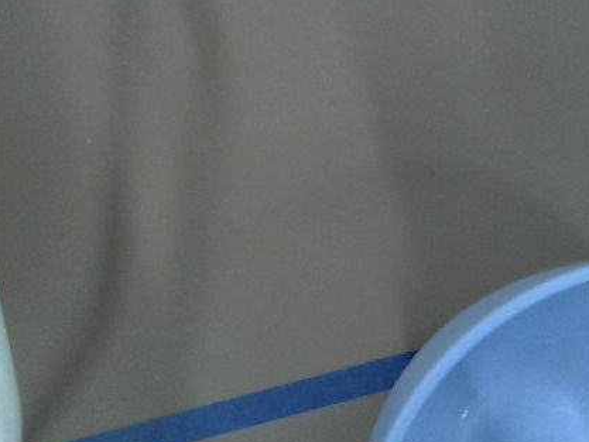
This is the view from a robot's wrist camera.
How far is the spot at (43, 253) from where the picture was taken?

0.186 m or so.

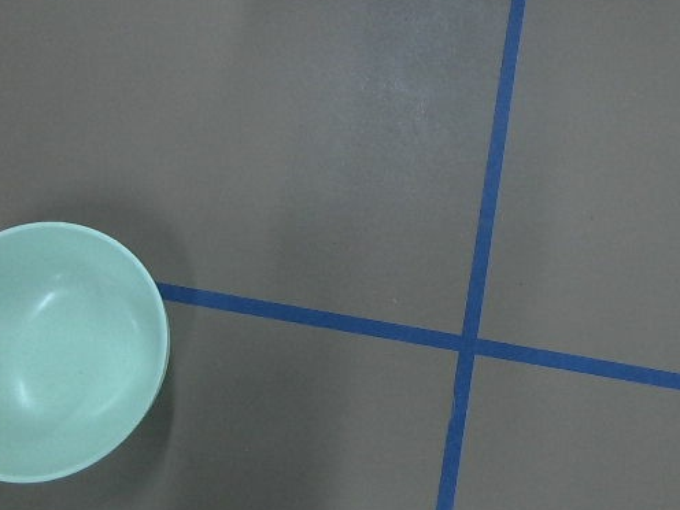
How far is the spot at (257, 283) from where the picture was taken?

0.404 m or so.

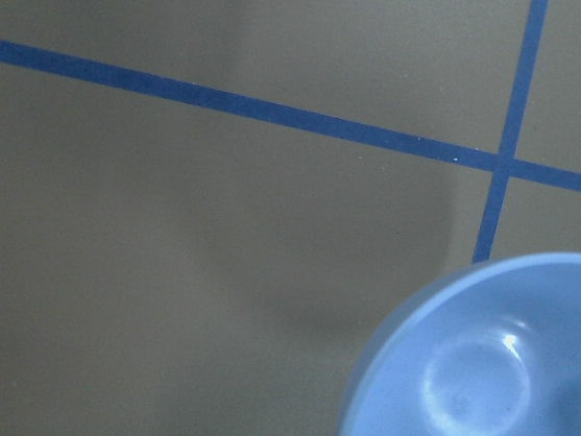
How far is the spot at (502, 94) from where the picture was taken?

0.258 m or so.

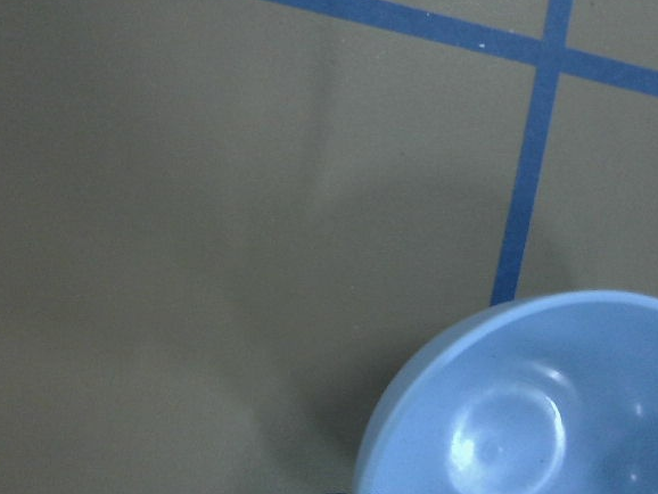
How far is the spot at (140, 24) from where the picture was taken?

0.175 m or so.

